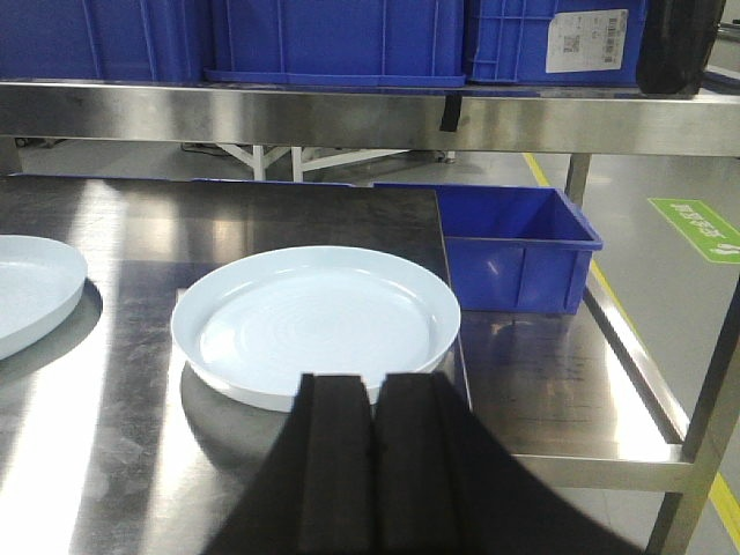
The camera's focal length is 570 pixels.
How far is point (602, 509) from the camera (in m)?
1.215
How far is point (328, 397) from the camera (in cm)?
10.6
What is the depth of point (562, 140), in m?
0.613
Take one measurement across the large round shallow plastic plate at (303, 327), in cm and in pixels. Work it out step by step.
Physical size ≈ 17.6 cm
Edges: (175, 341), (459, 311)
Apparent size = √((459 − 175)² + (341 − 311)²) = 286 px
